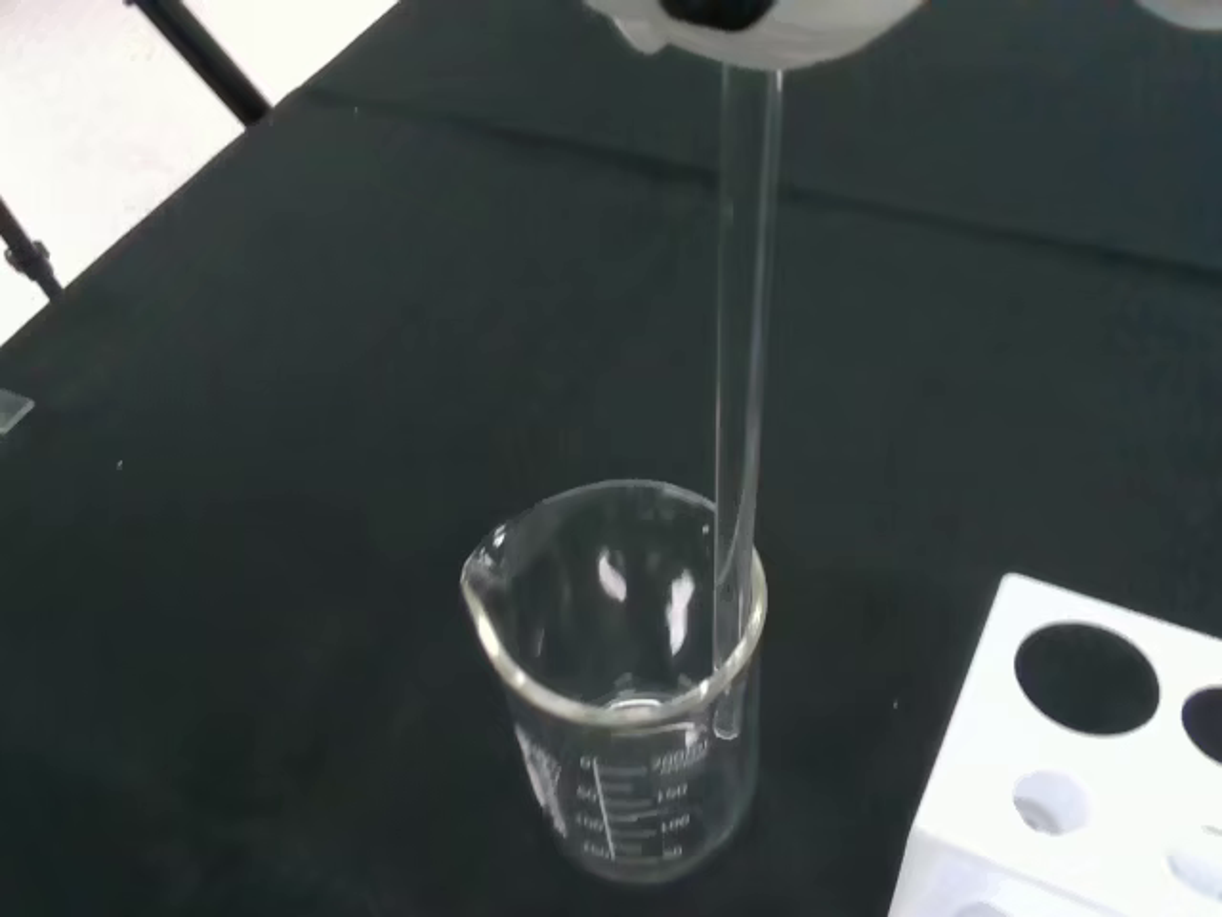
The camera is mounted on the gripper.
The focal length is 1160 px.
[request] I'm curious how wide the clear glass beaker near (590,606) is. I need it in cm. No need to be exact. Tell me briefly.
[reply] It's about 6cm across.
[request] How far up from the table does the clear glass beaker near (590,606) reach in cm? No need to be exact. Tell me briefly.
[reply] I'd say 9cm.
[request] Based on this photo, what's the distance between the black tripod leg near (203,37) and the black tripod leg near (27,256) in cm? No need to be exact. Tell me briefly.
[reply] Straight line: 57cm.
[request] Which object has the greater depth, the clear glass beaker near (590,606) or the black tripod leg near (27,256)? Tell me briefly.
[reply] Probably the black tripod leg.
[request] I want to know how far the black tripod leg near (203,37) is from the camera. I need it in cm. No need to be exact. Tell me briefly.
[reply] The camera is 61cm from the black tripod leg near (203,37).
